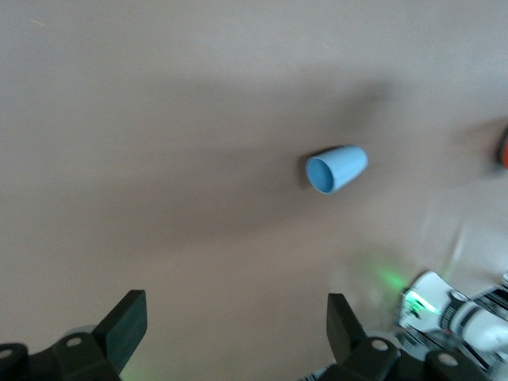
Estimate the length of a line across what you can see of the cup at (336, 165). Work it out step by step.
Physical size ≈ 7.7 cm
Edge pixels: (327, 150), (347, 183)
Size in pixels = √((347 - 327)² + (183 - 150)²) = 39 px
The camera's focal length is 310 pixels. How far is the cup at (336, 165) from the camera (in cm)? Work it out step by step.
Depth = focal length · physical size / size in pixels = 310 · 7.7 / 39 = 61.2 cm
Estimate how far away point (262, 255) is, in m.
0.664
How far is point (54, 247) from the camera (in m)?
0.462
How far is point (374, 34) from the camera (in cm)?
59.3
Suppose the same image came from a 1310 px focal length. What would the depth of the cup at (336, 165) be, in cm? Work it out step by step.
Depth = focal length · physical size / size in pixels = 1310 · 7.7 / 39 = 258.6 cm
